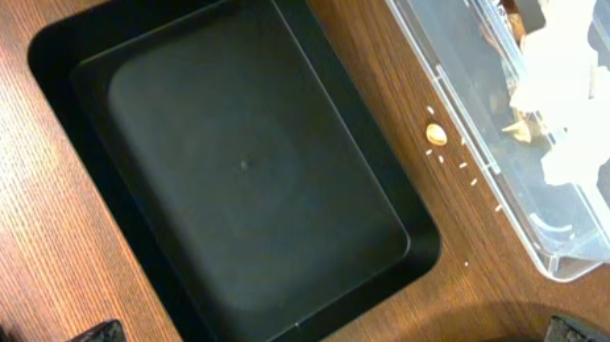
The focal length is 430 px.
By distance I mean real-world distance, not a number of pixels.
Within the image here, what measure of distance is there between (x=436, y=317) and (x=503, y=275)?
70mm

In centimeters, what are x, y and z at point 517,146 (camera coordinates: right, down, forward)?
(17.9, -2.1, 34.8)

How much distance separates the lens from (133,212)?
0.317m

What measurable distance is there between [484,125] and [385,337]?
0.195 meters

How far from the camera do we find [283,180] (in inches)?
13.25

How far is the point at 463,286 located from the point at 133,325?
0.254m

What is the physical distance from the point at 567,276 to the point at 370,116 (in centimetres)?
22.2

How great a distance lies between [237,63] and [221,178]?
0.092m

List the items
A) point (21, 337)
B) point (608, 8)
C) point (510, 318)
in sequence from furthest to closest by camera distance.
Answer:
point (608, 8) > point (510, 318) > point (21, 337)

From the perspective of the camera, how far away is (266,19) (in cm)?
35.6

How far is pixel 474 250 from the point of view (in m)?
0.346

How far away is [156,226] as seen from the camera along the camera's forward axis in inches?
12.65

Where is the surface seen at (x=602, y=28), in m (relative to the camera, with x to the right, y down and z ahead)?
(0.281, -0.135, 0.385)

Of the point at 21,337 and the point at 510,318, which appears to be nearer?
the point at 21,337

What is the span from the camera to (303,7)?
33.0cm

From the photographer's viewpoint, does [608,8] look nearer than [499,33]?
No

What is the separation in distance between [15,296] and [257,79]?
23.1 cm

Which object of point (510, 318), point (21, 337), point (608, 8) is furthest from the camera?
point (608, 8)

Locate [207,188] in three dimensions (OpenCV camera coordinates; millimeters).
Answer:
(-73, 14, 330)

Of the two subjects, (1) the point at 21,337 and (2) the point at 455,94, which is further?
(2) the point at 455,94

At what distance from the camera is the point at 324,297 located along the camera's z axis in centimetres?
32.5

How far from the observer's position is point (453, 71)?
1.192 feet

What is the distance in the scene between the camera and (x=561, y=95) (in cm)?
32.6
